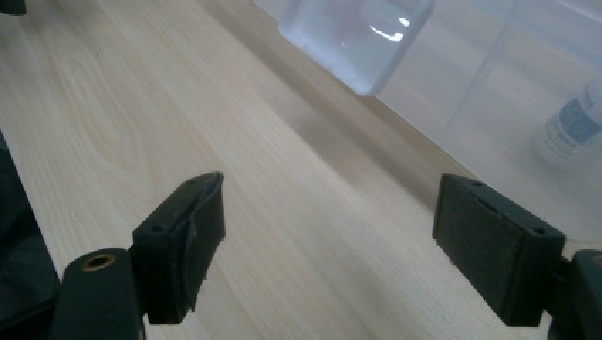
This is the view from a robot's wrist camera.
How far from the blue label located at (572, 128) is the spot at (463, 41)?
Answer: around 9.8 cm
Of the blue label located at (572, 128) and the spot at (105, 82), which has the smaller depth?
Answer: the blue label located at (572, 128)
Check whether the distance from the camera to the spot at (463, 41) is below 40 cm.
Answer: yes
